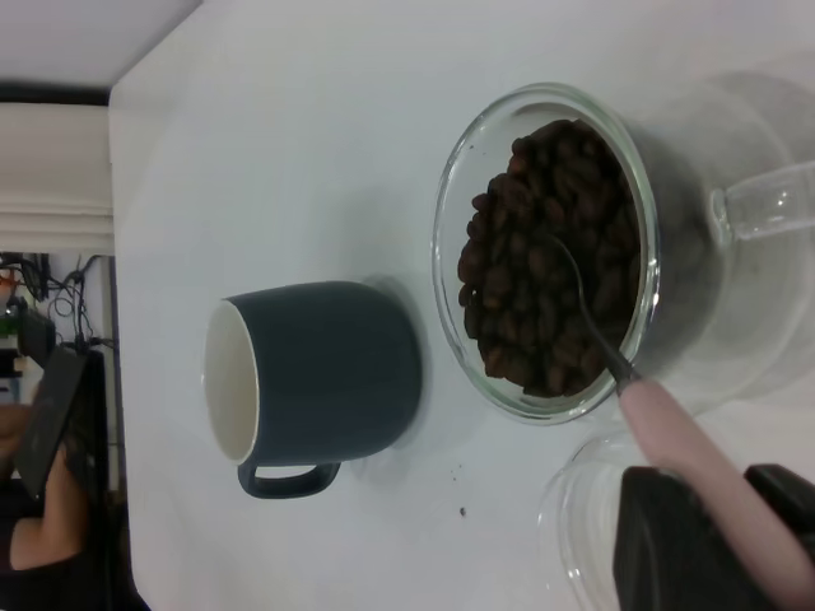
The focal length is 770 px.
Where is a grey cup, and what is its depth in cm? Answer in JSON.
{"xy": [318, 371], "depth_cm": 35.3}
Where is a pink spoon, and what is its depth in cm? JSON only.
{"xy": [689, 438], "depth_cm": 12.2}
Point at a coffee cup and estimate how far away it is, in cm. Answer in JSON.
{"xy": [546, 255], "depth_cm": 21.1}
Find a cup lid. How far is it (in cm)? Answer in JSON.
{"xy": [581, 521], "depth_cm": 30.3}
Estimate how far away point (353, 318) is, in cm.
37.4
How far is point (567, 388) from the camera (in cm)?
20.7
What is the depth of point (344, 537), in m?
0.47
